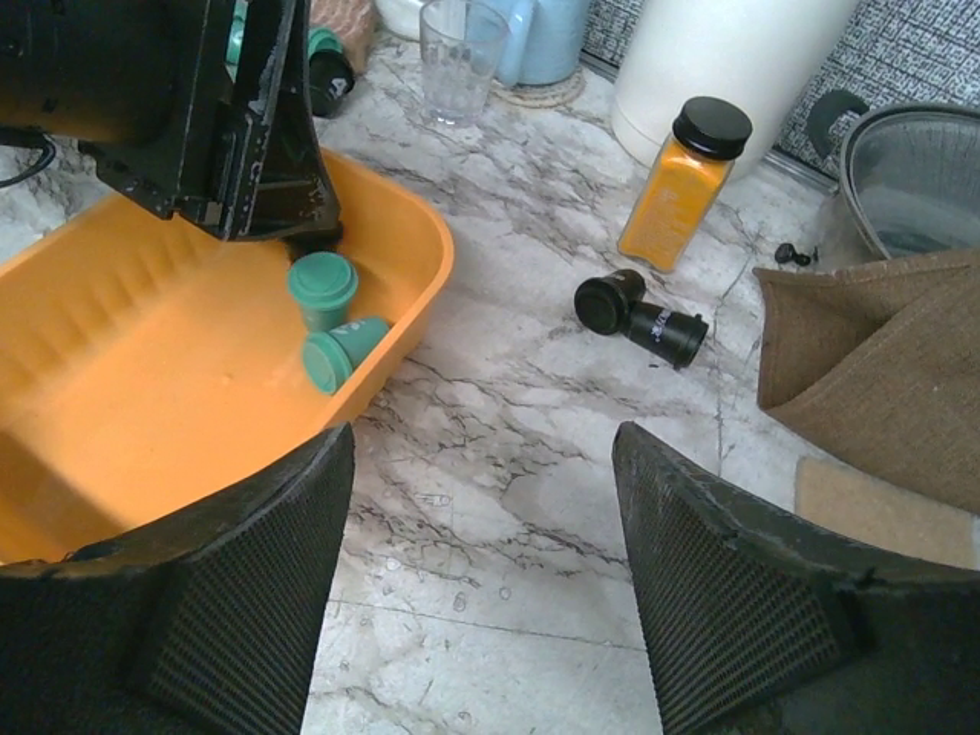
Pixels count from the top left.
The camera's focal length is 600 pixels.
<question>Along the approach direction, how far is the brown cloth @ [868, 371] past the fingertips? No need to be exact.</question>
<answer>About 13 centimeters.</answer>
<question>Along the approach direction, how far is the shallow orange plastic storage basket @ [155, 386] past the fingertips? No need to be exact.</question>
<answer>About 11 centimeters.</answer>
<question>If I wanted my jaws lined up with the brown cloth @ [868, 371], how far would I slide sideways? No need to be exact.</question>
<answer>Right: 21 centimeters.</answer>
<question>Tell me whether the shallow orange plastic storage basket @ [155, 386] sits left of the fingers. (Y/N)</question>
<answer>Y.</answer>
